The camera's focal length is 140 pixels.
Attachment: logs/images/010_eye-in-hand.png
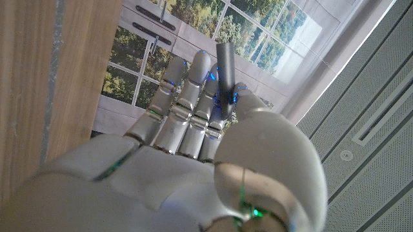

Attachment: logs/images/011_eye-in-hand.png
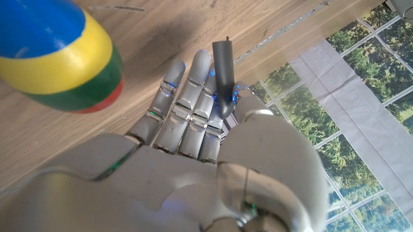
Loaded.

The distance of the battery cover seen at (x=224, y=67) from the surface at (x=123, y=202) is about 106 millimeters.
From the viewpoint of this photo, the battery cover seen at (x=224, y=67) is 120 millimeters away.
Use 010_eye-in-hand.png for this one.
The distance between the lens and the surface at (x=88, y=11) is 289 millimeters.
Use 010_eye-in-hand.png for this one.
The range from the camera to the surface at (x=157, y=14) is 457 millimeters.
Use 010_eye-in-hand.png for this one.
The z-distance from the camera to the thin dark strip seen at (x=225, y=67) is 123 millimeters.
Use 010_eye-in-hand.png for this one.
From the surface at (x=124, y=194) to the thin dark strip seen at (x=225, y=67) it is 107 millimeters.
